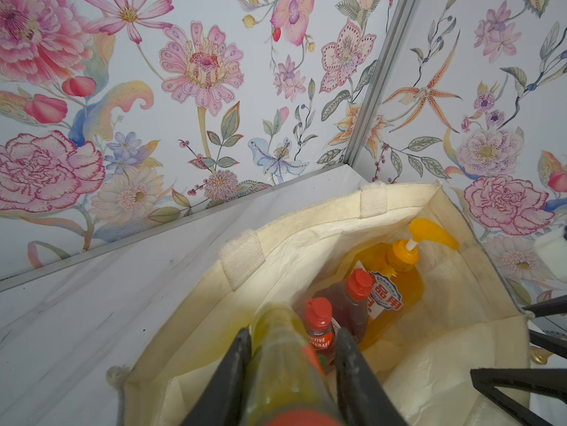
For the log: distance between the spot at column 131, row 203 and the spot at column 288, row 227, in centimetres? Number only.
41.2
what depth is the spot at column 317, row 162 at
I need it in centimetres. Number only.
77.9
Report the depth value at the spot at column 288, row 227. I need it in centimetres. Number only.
22.3
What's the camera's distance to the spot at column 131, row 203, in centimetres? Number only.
49.4
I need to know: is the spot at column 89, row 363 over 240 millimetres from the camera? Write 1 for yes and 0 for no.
1
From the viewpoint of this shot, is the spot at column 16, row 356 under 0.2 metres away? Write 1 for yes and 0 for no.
0
